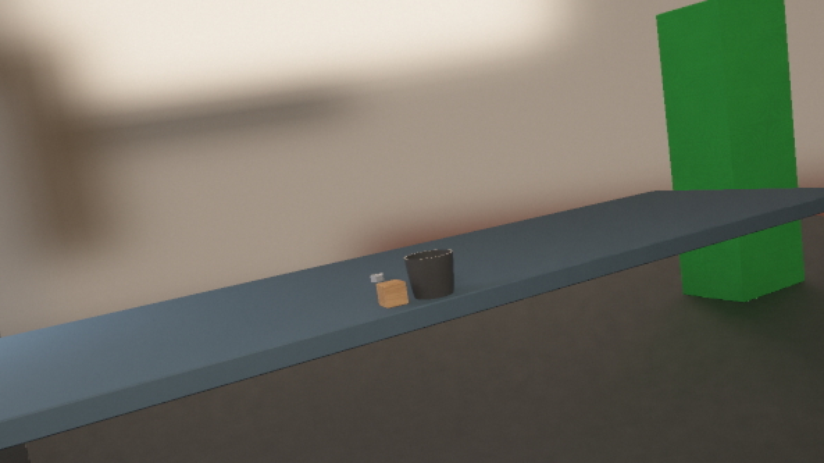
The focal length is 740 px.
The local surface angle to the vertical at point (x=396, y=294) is 0 deg.
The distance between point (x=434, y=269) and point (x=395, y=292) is 6.0 cm.
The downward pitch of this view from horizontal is 7 deg.
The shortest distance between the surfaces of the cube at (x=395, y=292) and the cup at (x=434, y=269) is 1.5 cm.
